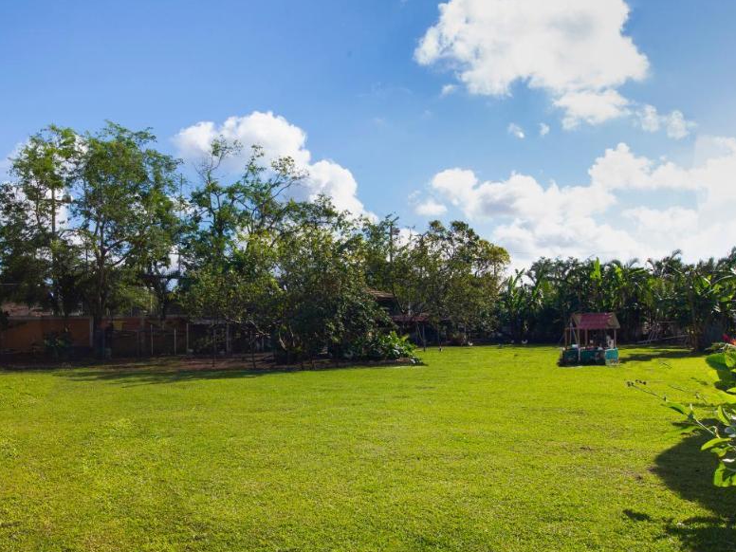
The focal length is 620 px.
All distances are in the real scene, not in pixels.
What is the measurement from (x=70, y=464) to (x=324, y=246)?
596 inches

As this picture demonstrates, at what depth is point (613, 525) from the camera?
4.54 m

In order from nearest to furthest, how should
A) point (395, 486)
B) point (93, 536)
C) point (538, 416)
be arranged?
point (93, 536), point (395, 486), point (538, 416)

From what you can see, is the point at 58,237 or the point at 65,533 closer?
the point at 65,533

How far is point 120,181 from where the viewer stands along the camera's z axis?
953 inches

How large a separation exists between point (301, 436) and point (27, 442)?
137 inches

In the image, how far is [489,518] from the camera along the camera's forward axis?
4.68m

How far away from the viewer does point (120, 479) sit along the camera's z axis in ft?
18.9

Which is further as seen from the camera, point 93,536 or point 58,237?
point 58,237

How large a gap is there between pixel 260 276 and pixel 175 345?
8.90 meters

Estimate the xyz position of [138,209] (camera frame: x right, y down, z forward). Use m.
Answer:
(-9.23, -2.69, 24.28)

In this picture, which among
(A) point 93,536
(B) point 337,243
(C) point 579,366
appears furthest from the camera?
(B) point 337,243

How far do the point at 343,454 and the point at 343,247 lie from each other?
54.6ft

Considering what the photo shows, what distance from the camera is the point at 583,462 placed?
6420mm

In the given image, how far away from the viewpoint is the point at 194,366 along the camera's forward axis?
20626 millimetres

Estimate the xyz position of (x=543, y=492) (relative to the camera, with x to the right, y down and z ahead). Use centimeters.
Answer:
(146, 184, 534)

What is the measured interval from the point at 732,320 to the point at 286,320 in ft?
52.6

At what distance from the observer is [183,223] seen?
2860 cm

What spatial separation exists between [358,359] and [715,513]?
16887 mm

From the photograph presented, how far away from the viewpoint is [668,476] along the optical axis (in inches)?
232

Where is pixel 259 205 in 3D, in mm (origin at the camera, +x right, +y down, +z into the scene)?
(-5943, -3790, 33402)

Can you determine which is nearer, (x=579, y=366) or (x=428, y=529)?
(x=428, y=529)

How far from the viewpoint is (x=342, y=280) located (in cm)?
2061
